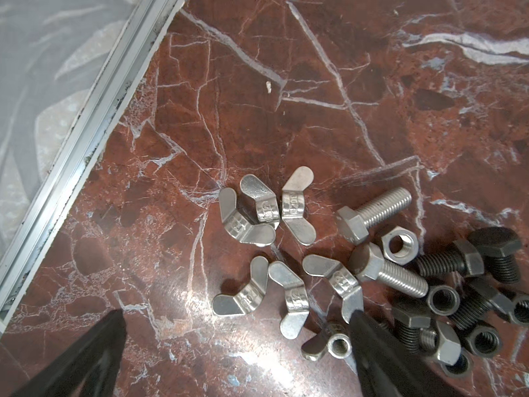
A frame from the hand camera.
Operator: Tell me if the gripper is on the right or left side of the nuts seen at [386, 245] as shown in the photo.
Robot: left
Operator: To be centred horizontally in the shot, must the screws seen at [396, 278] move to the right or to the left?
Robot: left
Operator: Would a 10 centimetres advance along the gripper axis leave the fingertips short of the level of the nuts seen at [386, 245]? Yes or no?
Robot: No
